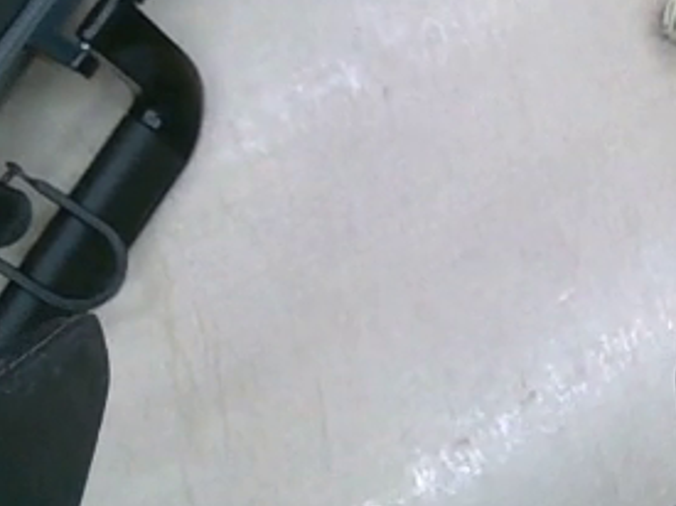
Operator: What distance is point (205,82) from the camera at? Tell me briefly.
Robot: 35.4 cm from the camera.
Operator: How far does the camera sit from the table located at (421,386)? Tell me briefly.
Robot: Its depth is about 37.2 cm.
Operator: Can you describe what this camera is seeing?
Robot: Most of the view is a plain, pale greyish surface with streaks of reflected light. Black mechanical parts, probably belonging to the gripper, come in along the left side. A small piece of something light-coloured is just visible at the top right corner.
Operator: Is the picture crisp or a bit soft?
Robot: A bit soft and blurry.
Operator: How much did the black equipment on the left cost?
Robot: The photo can't tell me that.
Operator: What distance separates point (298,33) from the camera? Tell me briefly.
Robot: The depth is 35.9 cm.
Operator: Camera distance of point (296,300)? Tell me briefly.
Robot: 36.2 cm.
